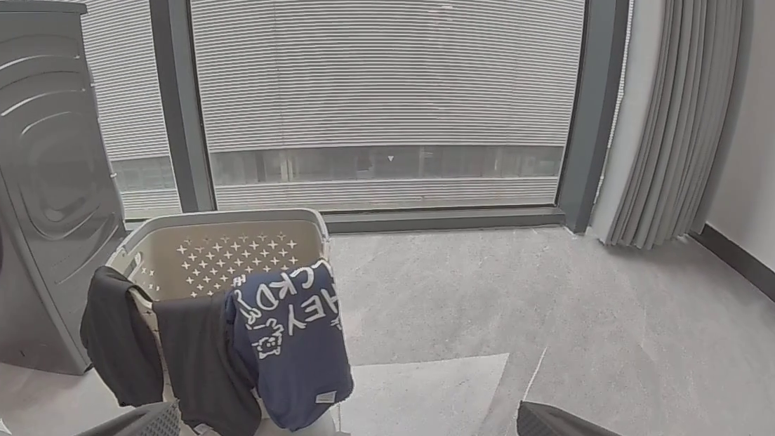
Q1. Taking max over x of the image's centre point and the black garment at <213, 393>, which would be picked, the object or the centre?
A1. the centre

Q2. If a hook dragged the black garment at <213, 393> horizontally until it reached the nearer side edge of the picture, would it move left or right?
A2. left

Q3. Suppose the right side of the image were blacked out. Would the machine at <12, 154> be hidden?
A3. no

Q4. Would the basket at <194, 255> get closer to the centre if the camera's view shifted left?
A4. yes

